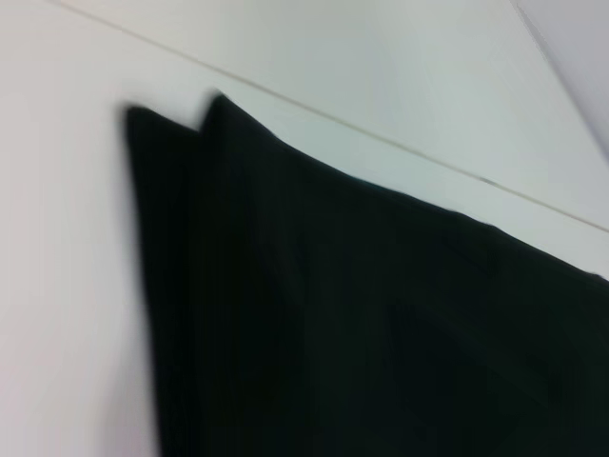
| deeper object, point column 359, row 203 vs point column 199, row 356 | point column 359, row 203 |
| extra camera distance point column 577, row 108 compared to point column 584, row 415 | 56.4 centimetres |
| lens-to-point column 378, row 248 distance | 38.0 centimetres |
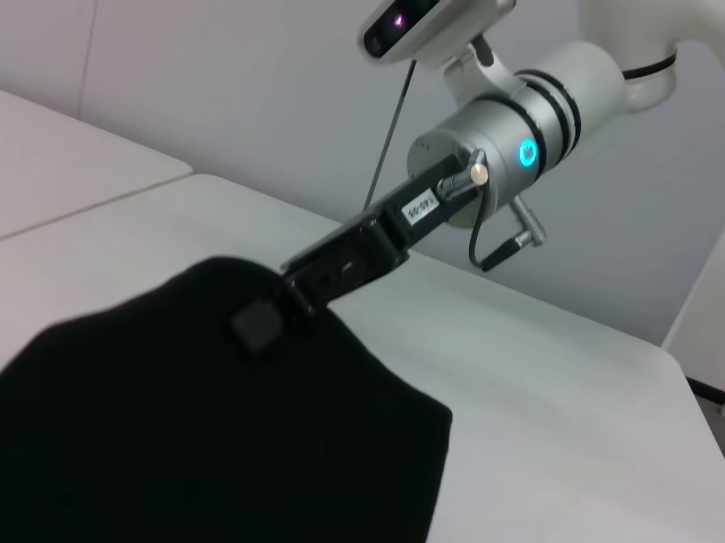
| deeper object, point column 568, row 375 vs point column 381, row 144 | point column 381, row 144 |
| extra camera distance point column 668, row 105 compared to point column 247, row 483 | 38.2 centimetres |
| lens-to-point column 307, row 69 distance | 79.9 centimetres |
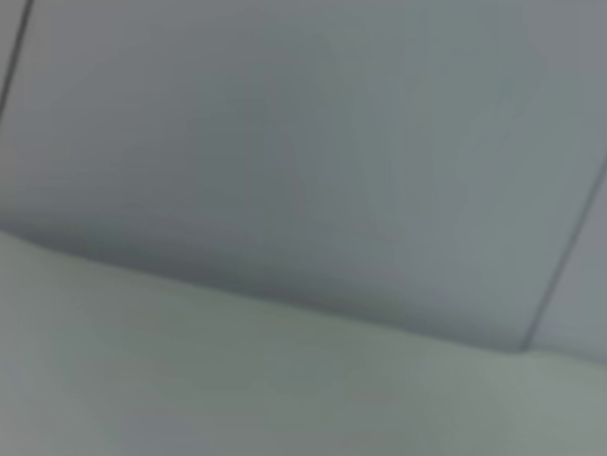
| deeper object, point column 40, row 437 vs point column 484, row 142 | point column 484, row 142 |
| lens-to-point column 98, row 182 distance | 79.4 centimetres |
